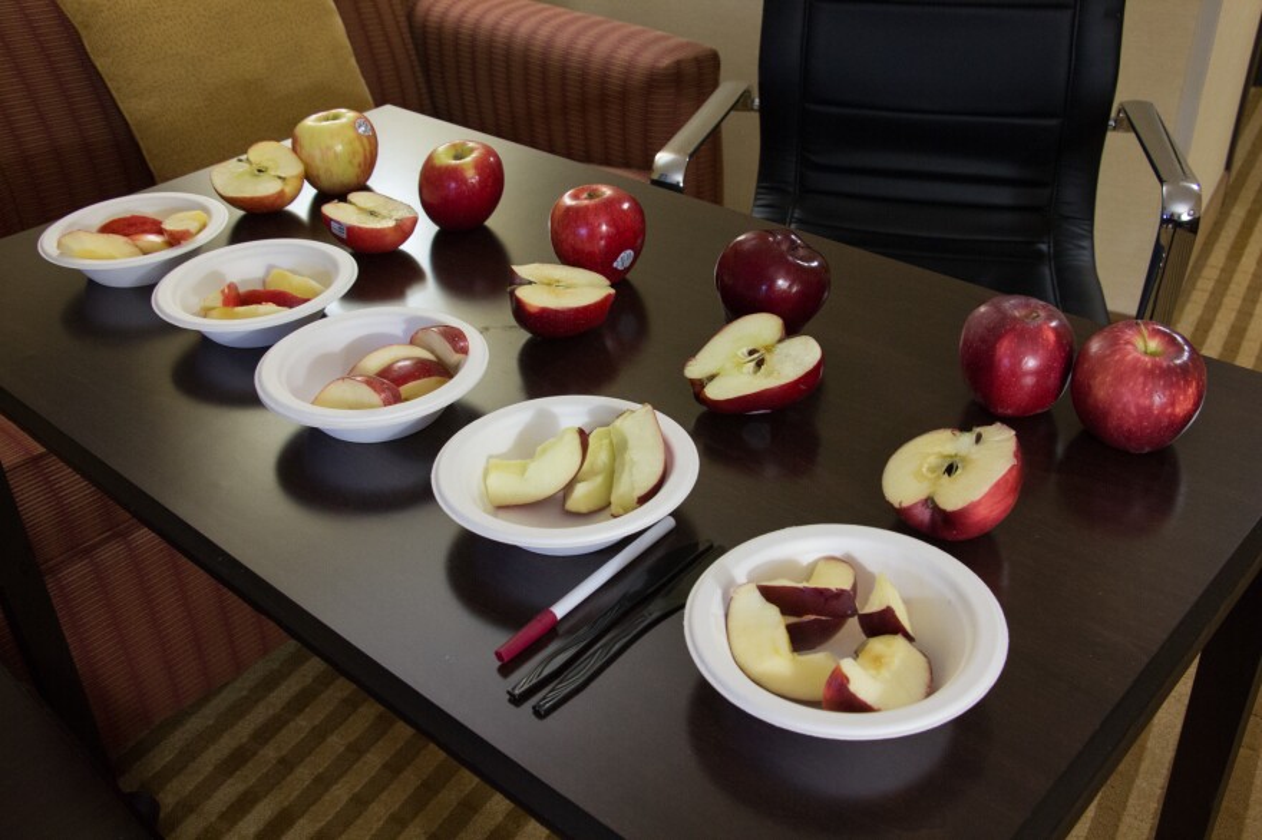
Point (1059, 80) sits 156.2 cm from the camera.
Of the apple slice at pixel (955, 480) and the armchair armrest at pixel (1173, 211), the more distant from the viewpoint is the armchair armrest.
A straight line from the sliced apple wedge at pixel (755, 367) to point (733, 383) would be 1.8 cm long.
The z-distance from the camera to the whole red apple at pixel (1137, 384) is 98.8 cm.
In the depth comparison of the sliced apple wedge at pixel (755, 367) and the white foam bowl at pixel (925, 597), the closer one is the white foam bowl.
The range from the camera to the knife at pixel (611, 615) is 91.1 cm.
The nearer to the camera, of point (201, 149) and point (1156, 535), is point (1156, 535).
